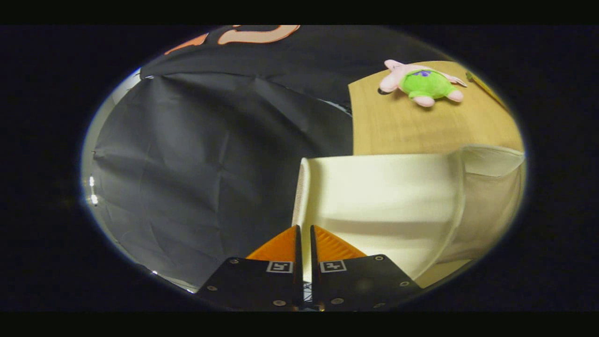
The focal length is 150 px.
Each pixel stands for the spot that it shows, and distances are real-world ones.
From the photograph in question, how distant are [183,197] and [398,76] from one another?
0.85m

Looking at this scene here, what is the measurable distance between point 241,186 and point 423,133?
72.4 centimetres

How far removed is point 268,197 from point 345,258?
715 millimetres

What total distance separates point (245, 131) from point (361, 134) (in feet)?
1.82

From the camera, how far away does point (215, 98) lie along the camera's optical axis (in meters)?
0.56

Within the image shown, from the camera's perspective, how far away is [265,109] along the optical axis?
0.74 meters

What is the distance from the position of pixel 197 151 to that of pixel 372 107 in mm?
696

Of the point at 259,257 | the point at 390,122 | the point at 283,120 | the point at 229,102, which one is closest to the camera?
the point at 259,257

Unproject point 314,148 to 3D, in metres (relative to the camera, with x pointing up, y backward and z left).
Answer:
(0.196, -0.973, -0.071)

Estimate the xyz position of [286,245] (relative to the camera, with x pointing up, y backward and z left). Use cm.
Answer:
(-6.3, -10.5, 1.3)

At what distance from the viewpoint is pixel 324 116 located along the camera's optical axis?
91.7cm

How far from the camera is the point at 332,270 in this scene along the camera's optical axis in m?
0.07

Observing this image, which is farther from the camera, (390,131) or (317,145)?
(317,145)

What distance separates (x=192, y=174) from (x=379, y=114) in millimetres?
739

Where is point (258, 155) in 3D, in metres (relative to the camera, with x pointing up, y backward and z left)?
(0.112, -0.738, 0.225)

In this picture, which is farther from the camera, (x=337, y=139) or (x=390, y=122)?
(x=337, y=139)

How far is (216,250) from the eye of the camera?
1.898 feet

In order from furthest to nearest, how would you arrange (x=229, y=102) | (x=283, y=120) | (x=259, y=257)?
1. (x=283, y=120)
2. (x=229, y=102)
3. (x=259, y=257)

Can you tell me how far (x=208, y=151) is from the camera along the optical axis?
23.02 inches

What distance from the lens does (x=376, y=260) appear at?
2.81 inches

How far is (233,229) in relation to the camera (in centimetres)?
65.0

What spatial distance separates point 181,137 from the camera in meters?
0.50

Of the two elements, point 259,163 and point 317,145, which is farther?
point 317,145
